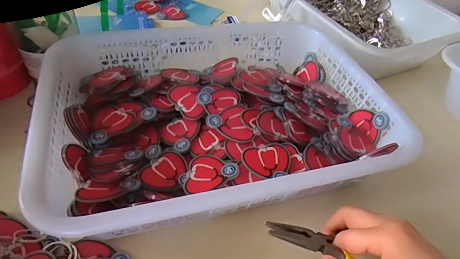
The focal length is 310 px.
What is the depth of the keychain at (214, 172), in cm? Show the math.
Opposite edges: (184, 181), (239, 169)
Real size ≈ 5.7 cm
Apparent size = √((239 − 184)² + (181 − 169)²) = 56 px
Depth = focal length × real size / apparent size = 310 × 5.7 / 56 = 31.6 cm
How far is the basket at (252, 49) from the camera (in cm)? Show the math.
Opposite edges: (17, 199), (405, 112)
Real size ≈ 45.7 cm
Apparent size = √((405 − 17)² + (199 − 112)²) = 398 px
Depth = focal length × real size / apparent size = 310 × 45.7 / 398 = 35.6 cm
